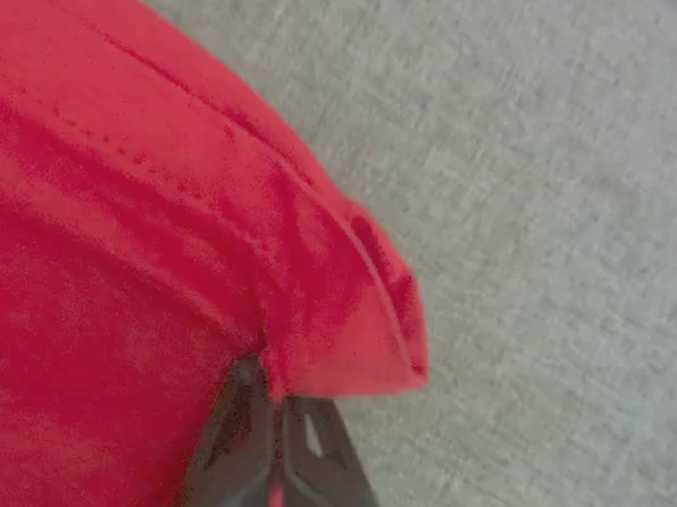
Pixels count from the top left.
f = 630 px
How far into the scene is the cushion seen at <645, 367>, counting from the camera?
4.8 in or so.
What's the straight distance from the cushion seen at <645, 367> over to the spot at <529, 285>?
Just about 1.2 in.
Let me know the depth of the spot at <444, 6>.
It's 4.4 in away.
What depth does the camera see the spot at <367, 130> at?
It's roughly 4.4 in from the lens.
